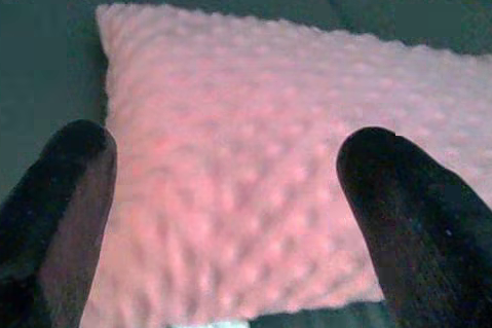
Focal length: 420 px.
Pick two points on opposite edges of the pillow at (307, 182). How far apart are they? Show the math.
True size ~ 18.8 cm
Opposite edges: (300, 308), (316, 28)
Size in the image = sqrt((316 - 300)**2 + (308 - 28)**2) = 280 px
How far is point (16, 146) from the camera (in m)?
0.294
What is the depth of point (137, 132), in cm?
24.7
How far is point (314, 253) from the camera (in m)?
0.223
